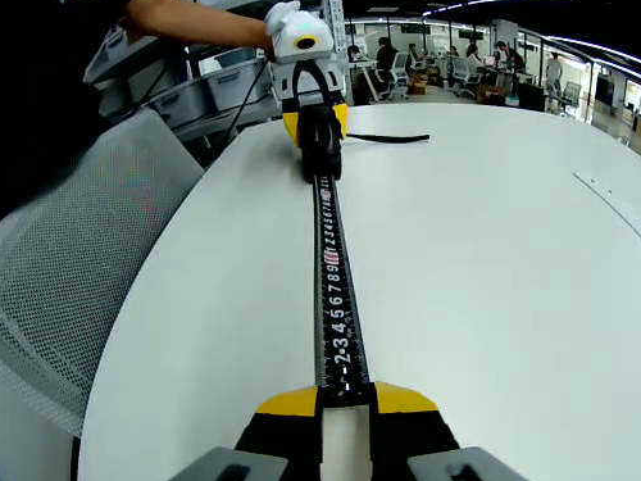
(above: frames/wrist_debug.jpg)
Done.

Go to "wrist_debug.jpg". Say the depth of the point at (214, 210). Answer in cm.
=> ~30.6 cm
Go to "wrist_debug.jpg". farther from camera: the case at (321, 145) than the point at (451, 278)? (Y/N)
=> Y
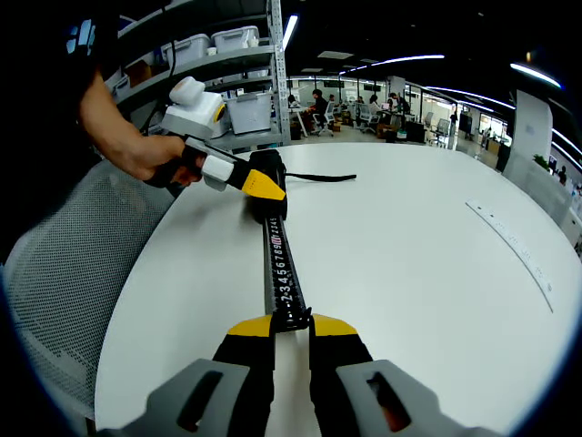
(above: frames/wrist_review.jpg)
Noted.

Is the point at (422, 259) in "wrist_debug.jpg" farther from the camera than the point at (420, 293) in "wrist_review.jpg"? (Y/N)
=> Y
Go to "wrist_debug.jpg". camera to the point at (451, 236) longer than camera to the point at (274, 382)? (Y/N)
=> Y
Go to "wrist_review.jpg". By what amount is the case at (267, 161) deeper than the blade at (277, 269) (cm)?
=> ~8.0 cm
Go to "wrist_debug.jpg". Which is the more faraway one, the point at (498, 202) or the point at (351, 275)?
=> The point at (498, 202)
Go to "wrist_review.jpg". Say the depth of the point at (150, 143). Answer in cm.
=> ~17.3 cm
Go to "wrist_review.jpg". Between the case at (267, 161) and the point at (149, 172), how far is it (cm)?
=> ~16.4 cm
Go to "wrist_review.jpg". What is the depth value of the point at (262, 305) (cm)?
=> ~15.5 cm
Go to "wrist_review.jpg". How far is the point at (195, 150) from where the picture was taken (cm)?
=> ~19.7 cm
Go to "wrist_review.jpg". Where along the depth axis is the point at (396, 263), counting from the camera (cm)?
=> ~17.9 cm
